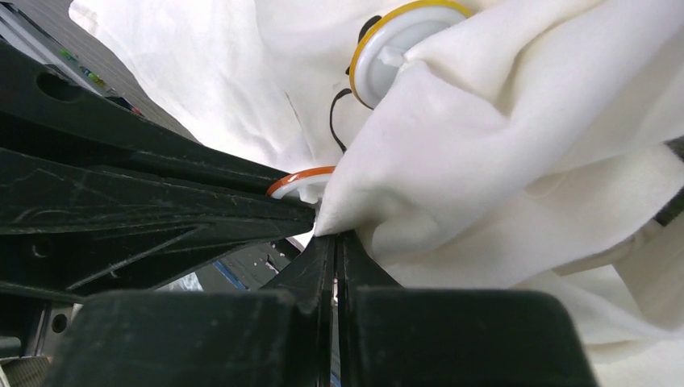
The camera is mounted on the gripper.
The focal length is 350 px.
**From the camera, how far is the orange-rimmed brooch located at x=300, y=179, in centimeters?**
Maybe 11.2 cm.

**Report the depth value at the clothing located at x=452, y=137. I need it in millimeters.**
Around 87 mm.

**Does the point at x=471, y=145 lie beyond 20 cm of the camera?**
Nope.

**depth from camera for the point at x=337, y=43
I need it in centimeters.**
Around 14.0 cm.

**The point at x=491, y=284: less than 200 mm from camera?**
Yep.

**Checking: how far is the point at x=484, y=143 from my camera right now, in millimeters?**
84 mm, roughly.

